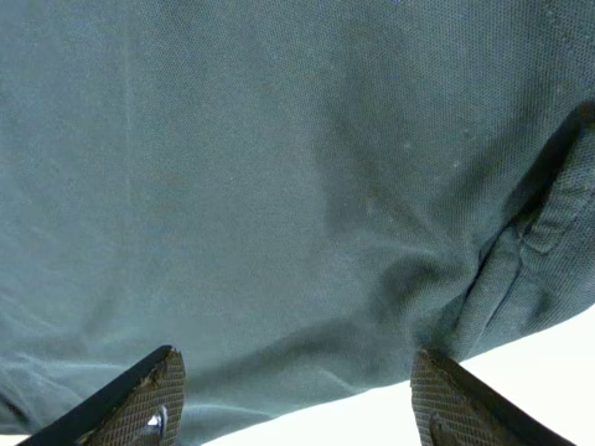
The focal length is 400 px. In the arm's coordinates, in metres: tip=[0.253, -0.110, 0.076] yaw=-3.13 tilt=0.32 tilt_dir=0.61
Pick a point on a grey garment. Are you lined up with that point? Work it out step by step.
Grey garment: pixel (298, 187)
Spot straight below the gripper: (353, 189)
Error right in the image ≈ -0.024 m
Error up in the image ≈ -0.004 m
Image right, in the arm's axes = (cos(yaw), sin(yaw)) = (cos(-3.13), sin(-3.13)) = (-1.000, -0.012)
Image up, in the arm's axes = (-sin(yaw), cos(yaw)) = (0.012, -1.000)
Move = error right × image right + error up × image up = -0.024 × (-1.000, -0.012) + (-0.004) × (0.012, -1.000) = (0.024, 0.004) m
New position = tip + move = (0.253, -0.110) + (0.024, 0.004) = (0.277, -0.106) m
Distance to move = √(0.024² + 0.004²) = 0.024 m
Lined up (within 0.02 m)? 0.024 ≥ 0.02, so no
